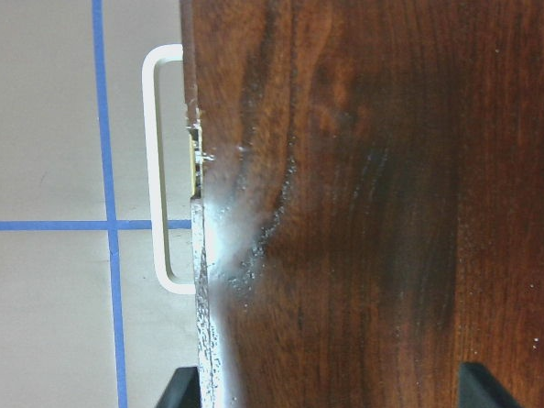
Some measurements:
Distance from the jaw tips to the white handle along the approach axis?
0.132 m
Must the jaws be moved left so they line up with the white handle?
yes
From the wrist camera's point of view, how high or low is the white handle relative to the gripper's aim?
up 0.153 m
